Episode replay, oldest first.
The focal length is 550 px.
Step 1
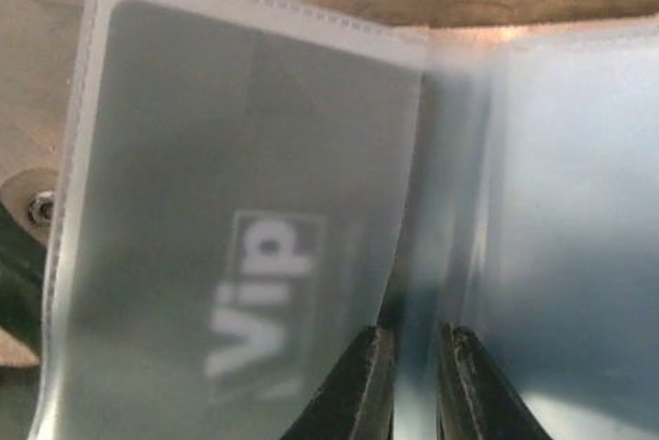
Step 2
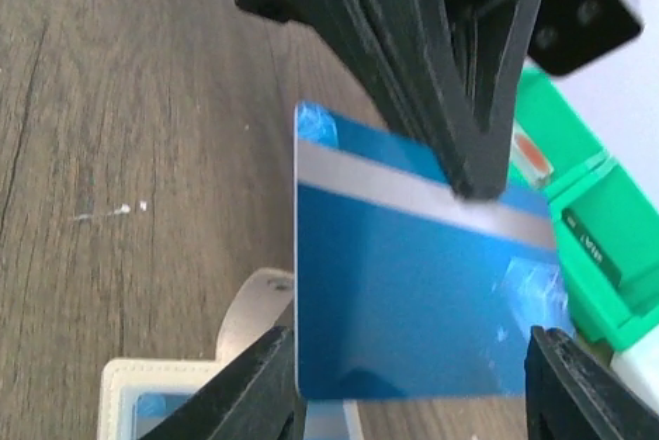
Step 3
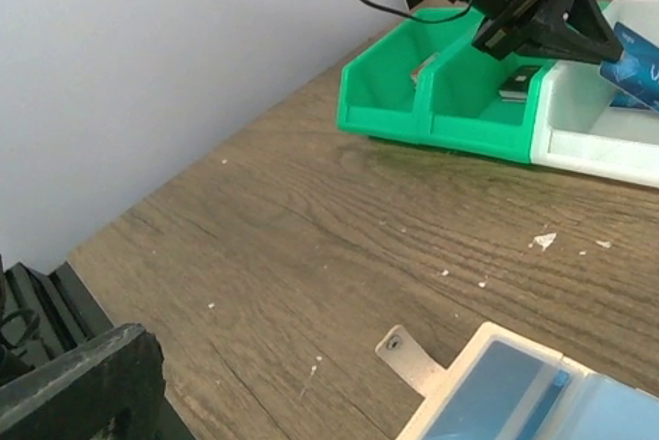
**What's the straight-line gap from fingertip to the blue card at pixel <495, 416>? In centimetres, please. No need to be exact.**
24

